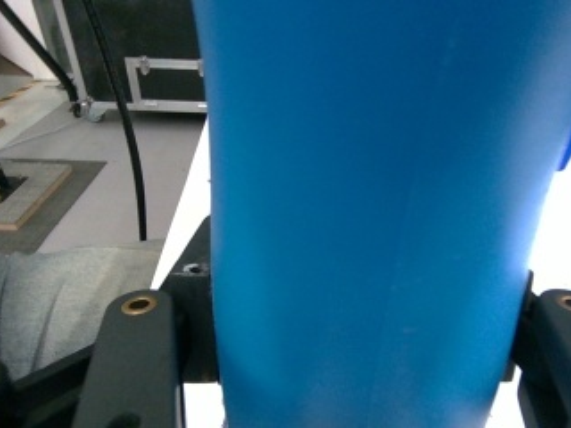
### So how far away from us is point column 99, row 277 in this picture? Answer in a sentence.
The distance from the camera to point column 99, row 277 is 399 mm.

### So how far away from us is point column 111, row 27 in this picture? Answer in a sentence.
The distance from the camera to point column 111, row 27 is 1738 mm.

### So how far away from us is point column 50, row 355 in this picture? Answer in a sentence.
The distance from the camera to point column 50, row 355 is 355 mm.

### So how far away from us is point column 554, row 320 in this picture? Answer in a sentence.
The distance from the camera to point column 554, row 320 is 66 mm.

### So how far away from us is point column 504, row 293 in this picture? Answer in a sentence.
The distance from the camera to point column 504, row 293 is 60 mm.

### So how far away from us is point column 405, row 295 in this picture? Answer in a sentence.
The distance from the camera to point column 405, row 295 is 53 mm.

